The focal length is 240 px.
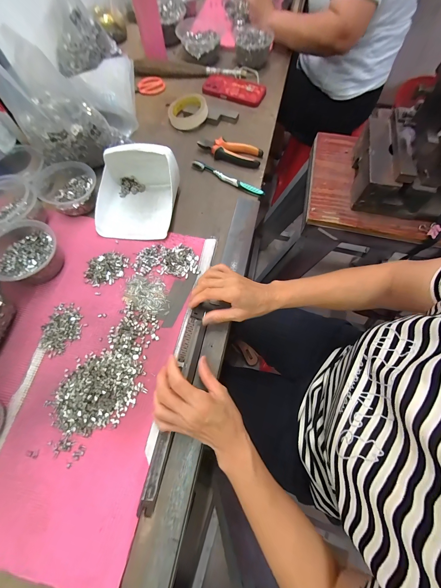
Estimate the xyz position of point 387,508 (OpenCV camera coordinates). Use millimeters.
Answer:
(139, 178, 196)

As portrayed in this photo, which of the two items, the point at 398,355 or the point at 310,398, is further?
the point at 310,398

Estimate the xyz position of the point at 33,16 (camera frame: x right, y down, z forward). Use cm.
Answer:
(-45.4, -67.1, 57.1)

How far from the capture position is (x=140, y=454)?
33.4cm

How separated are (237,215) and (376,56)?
788 millimetres

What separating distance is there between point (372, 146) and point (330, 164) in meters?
0.113

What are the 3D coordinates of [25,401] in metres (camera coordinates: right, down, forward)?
(-0.299, 0.165, 0.361)

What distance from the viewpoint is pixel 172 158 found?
1.474 feet

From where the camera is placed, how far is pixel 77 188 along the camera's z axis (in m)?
0.500

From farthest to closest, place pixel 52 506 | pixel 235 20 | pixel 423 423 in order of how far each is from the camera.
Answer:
pixel 235 20 → pixel 52 506 → pixel 423 423

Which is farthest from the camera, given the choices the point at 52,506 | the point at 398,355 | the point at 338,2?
the point at 338,2

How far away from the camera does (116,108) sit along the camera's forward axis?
55.8cm

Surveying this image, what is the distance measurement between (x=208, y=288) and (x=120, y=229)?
0.239m

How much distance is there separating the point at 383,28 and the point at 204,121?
0.616m

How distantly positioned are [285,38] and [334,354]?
2.970 ft

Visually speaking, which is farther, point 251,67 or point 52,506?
point 251,67

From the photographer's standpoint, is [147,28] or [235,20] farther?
[235,20]

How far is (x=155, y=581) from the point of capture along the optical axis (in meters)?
0.295

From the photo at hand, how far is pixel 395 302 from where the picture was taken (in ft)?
1.222

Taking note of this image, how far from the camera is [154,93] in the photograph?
0.661m

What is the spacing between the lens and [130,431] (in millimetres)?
345

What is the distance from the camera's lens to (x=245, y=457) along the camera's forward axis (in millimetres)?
305

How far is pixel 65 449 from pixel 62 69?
3.056 feet
